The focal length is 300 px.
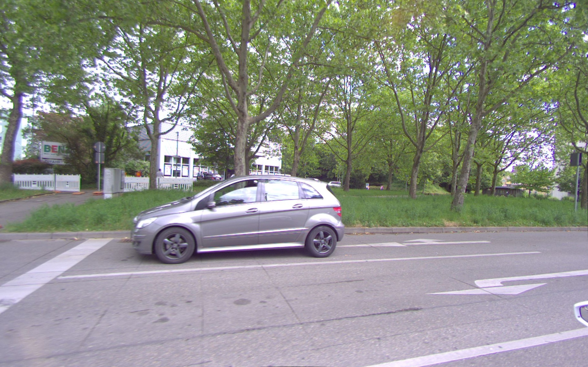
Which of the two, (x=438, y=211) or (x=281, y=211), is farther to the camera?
(x=438, y=211)

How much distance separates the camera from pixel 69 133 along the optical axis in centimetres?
2247

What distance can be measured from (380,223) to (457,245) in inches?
99.2

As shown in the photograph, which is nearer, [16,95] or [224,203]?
[224,203]

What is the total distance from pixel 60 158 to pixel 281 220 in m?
25.5

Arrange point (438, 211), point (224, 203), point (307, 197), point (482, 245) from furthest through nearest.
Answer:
point (438, 211) → point (482, 245) → point (307, 197) → point (224, 203)

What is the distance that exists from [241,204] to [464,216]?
930 centimetres

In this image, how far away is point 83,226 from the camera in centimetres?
729

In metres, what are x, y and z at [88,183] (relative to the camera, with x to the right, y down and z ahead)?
(-15.42, -0.15, 22.33)

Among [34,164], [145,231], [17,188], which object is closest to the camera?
[145,231]

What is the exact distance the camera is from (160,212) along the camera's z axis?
5275 mm

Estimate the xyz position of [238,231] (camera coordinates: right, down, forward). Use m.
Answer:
(-1.06, 0.80, 5.53)

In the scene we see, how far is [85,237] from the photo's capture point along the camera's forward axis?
6879 millimetres

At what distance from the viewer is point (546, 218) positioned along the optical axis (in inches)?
486

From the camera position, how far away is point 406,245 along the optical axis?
7.33 metres

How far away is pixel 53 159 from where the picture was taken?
76.8 ft

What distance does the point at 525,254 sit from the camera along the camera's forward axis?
6794 mm

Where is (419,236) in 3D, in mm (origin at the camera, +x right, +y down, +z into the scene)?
(3514, 1399, 8615)

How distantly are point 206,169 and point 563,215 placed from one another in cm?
4295

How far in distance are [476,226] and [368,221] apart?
4.35m

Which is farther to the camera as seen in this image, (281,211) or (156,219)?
(281,211)

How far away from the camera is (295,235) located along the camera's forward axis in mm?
5874

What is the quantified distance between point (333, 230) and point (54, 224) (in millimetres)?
6586
